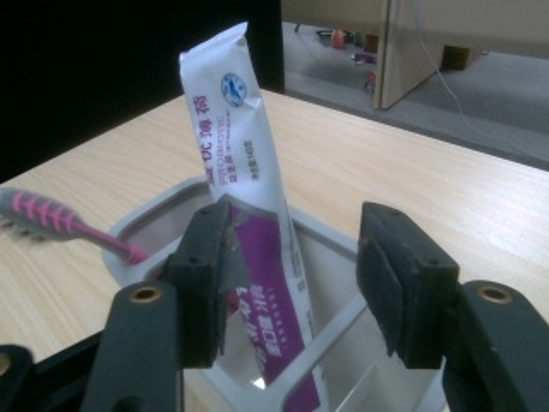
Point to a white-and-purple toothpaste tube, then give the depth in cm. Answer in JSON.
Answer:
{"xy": [242, 163], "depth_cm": 15.0}

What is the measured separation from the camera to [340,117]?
0.46 meters

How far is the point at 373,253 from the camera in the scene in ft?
0.30

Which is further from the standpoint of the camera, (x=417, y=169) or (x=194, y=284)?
(x=417, y=169)

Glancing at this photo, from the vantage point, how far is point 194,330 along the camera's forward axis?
0.242ft

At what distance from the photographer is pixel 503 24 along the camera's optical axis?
1.27 metres

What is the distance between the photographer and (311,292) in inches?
7.43

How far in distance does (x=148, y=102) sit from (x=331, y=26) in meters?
1.35

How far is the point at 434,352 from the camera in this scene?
0.07 m

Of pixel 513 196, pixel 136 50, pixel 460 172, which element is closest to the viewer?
pixel 513 196

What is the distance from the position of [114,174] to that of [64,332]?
200 mm

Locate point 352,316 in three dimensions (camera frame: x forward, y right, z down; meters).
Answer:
(0.131, 0.027, 0.039)

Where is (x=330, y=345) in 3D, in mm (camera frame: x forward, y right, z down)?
(125, 19, 47)

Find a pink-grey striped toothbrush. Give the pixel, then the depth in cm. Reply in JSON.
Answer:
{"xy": [45, 217], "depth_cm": 12.1}

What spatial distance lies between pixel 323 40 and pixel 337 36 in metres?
0.17

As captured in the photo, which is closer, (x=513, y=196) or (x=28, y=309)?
(x=28, y=309)

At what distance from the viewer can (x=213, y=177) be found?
6.13 inches

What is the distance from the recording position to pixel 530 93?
1.69m

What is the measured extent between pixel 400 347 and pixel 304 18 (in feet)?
6.37
